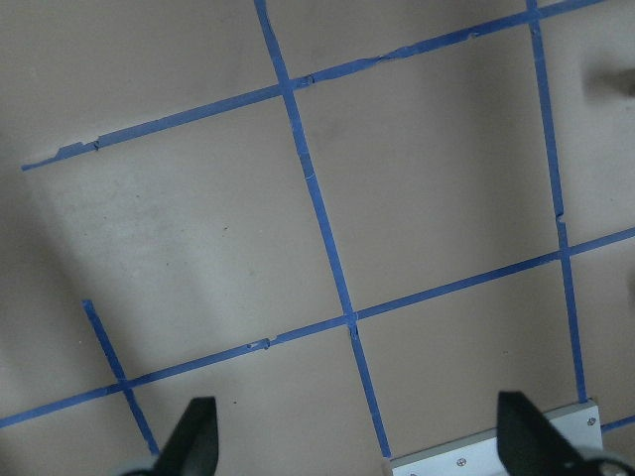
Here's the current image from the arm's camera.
I'm wondering how far point 532,271 is from point 157,174. Use cm.
Answer:
Roughly 39.5 cm
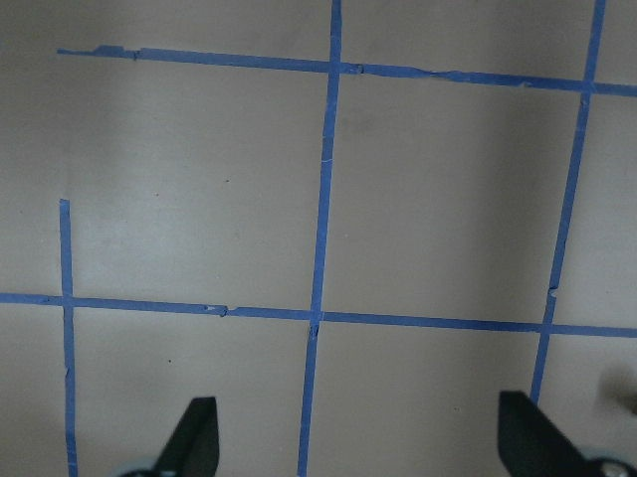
I'm wondering how far point 452,200 is from point 325,145. Use cm.
Answer:
Roughly 13.3 cm
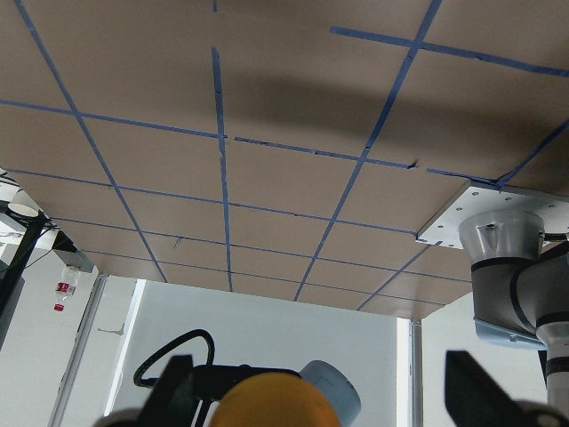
I'm wondering how far point 486,178 is from point 364,226. Use cm.
Answer:
Roughly 28.8 cm
